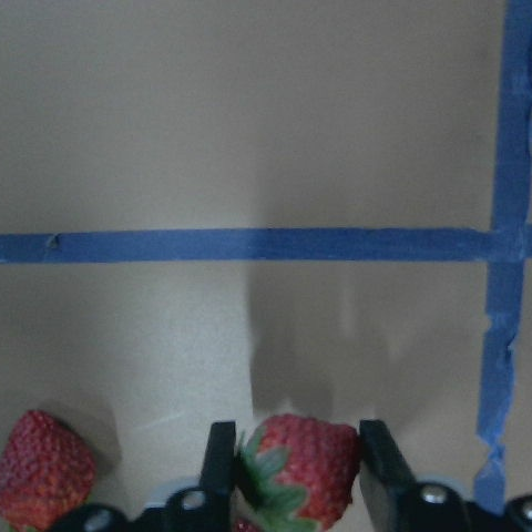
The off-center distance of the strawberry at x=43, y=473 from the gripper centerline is 0.08 m left.
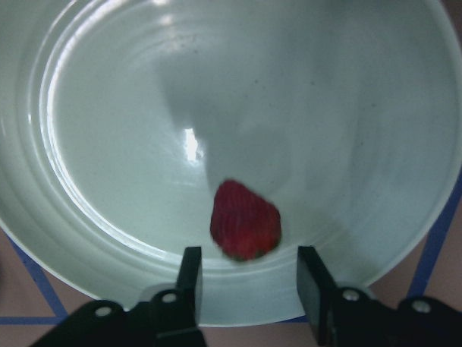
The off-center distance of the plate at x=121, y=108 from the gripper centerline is 0.05 m left.
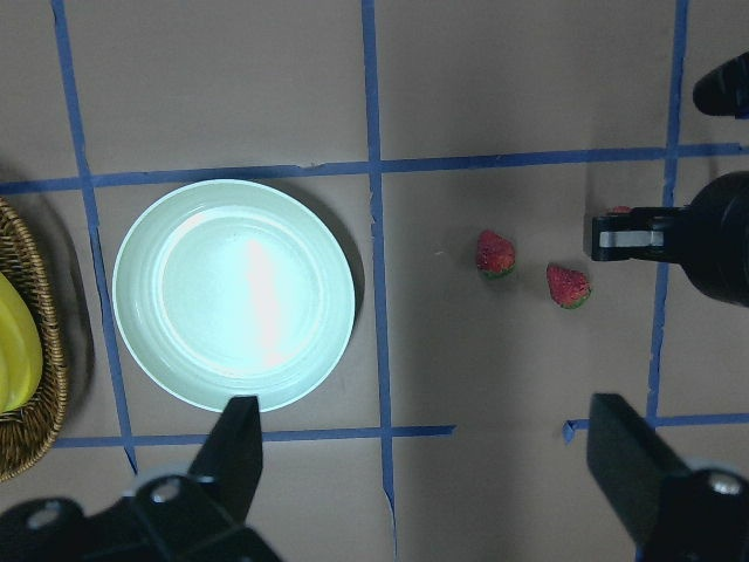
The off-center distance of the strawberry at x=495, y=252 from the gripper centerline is 0.07 m right.
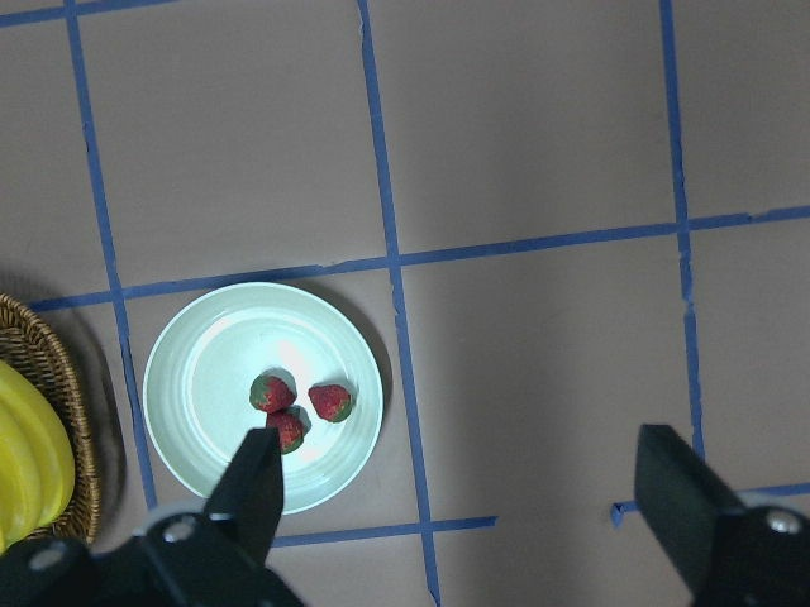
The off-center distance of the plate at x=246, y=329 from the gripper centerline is 0.16 m left.
